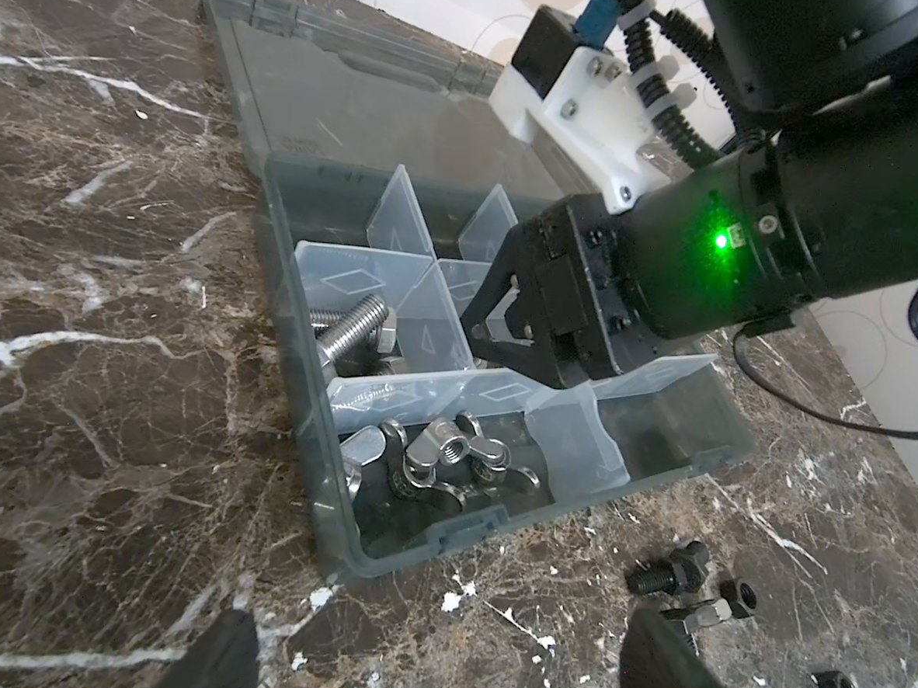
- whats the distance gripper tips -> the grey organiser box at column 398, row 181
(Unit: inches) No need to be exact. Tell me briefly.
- 10 in in a straight line.
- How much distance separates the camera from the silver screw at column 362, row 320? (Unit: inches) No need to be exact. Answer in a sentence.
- I'd say 10 in.
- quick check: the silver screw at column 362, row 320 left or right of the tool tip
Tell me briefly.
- From what I can see, left.
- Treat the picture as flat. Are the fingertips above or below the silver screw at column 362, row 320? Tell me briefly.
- In the picture, the fingertips are below the silver screw at column 362, row 320.
